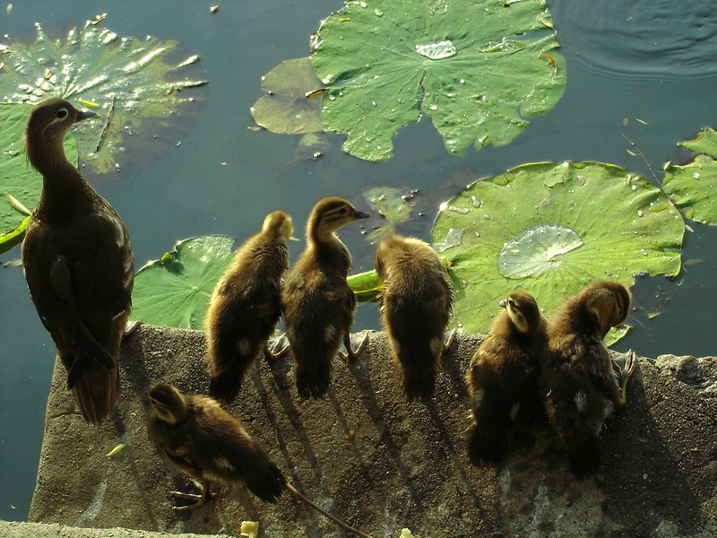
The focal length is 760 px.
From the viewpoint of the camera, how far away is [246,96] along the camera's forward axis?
661 centimetres

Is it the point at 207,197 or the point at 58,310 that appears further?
the point at 207,197

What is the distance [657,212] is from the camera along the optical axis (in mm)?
5211

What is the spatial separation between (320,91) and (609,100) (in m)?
2.37

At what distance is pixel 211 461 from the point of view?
140 inches

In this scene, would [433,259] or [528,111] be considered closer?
[433,259]

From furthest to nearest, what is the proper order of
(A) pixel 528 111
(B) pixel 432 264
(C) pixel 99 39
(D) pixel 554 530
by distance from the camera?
(C) pixel 99 39, (A) pixel 528 111, (B) pixel 432 264, (D) pixel 554 530

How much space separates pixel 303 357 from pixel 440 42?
11.7 feet

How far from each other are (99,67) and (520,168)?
3.87m

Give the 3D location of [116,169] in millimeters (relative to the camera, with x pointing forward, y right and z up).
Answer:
(6223, -1973, 816)

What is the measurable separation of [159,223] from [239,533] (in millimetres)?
2923

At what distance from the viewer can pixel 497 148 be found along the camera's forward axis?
5.87 metres

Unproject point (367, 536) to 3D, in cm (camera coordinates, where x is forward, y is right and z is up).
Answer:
(360, 4, -126)

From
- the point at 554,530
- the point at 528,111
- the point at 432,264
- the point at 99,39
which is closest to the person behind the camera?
the point at 554,530

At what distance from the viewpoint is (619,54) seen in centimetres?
650

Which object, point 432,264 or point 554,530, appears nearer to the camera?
point 554,530

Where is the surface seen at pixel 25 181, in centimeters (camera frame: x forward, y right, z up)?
(592, -259, 68)

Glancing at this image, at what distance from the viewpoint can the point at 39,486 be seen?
4.05 metres

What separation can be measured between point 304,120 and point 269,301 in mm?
2480

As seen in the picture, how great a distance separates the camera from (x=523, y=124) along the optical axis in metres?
5.91

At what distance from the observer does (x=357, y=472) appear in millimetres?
3830

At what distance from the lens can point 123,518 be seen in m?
3.87

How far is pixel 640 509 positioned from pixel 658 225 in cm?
228
